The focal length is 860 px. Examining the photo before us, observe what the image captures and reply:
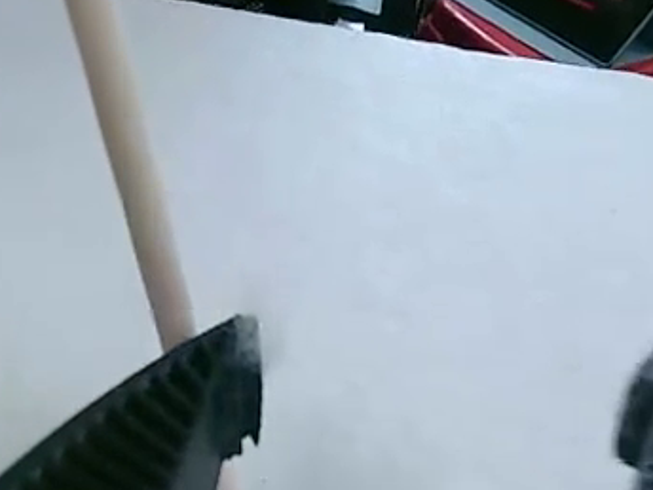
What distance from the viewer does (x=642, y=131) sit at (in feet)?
0.919

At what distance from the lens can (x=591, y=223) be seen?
9.40 inches

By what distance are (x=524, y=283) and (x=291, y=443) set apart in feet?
0.256

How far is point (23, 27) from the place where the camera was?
265 mm

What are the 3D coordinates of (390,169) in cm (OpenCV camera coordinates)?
(1.8, -2.1, 24.2)

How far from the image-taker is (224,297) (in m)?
0.195

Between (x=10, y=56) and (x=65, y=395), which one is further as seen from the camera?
(x=10, y=56)

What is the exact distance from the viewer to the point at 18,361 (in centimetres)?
17.2

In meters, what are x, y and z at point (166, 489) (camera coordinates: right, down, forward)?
(-0.018, 0.027, 0.098)

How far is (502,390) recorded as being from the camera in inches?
7.41

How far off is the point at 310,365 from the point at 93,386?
0.045m

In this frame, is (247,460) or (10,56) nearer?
(247,460)

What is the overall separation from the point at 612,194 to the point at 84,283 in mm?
150

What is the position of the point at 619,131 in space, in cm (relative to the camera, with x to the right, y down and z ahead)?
(9.4, -3.6, 27.8)

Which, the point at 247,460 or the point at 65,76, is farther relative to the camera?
the point at 65,76

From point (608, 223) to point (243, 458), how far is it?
129 millimetres

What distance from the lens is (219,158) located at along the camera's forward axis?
0.233m

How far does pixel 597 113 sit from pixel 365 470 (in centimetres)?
16.7

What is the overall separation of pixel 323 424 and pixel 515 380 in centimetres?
4.6

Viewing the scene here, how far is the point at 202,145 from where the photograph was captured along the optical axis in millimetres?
236

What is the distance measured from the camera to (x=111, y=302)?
188 mm
